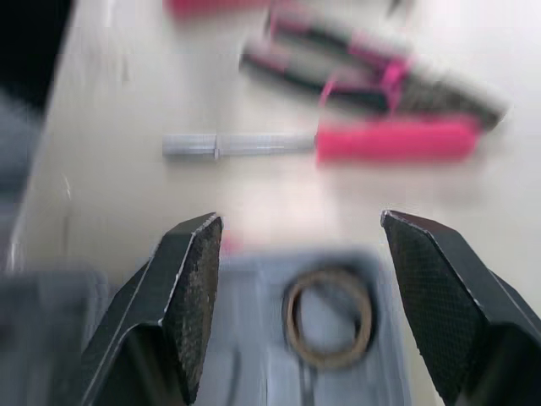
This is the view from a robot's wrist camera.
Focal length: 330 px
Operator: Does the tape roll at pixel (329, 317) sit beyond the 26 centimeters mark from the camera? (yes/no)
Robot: No
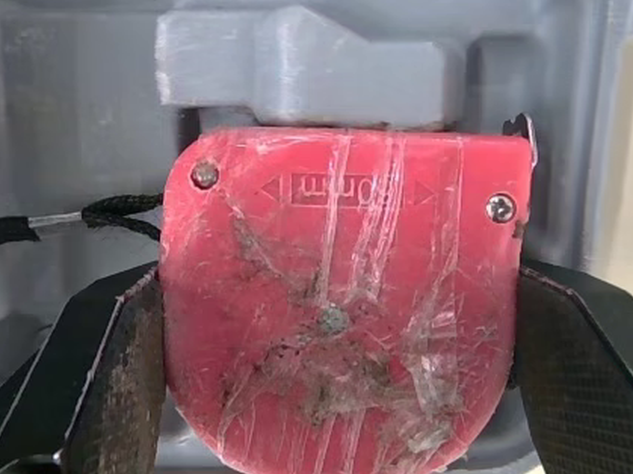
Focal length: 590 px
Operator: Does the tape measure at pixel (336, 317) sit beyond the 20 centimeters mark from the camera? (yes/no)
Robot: No
